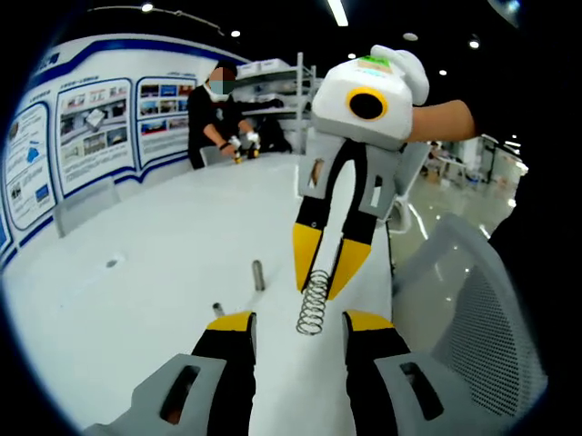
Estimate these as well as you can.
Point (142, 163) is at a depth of 1580mm.
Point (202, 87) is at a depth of 1084mm.
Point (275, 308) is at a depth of 271mm.
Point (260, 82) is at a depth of 2282mm.
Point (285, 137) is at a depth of 2380mm.
